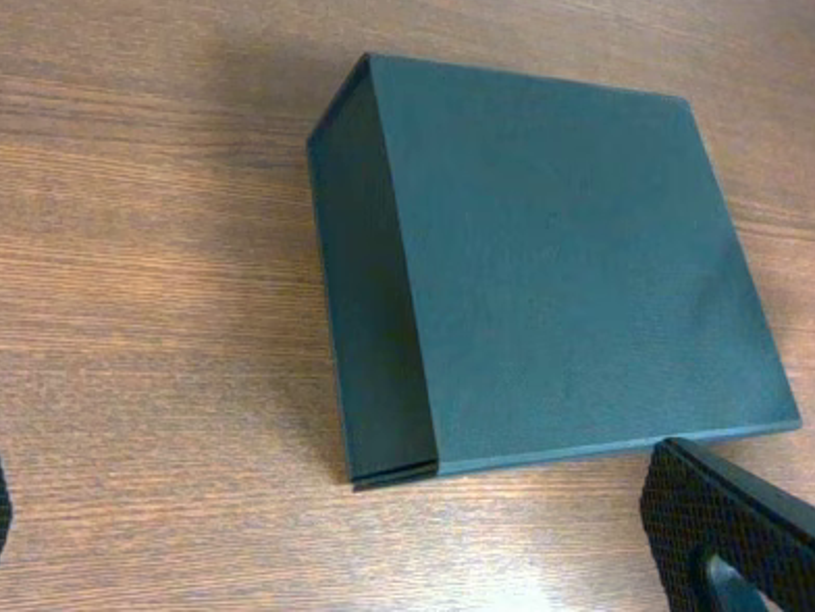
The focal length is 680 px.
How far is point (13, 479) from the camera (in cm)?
26.1
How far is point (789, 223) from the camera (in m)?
0.52
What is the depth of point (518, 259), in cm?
28.9
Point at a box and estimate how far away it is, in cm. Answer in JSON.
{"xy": [551, 334], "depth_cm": 28.1}
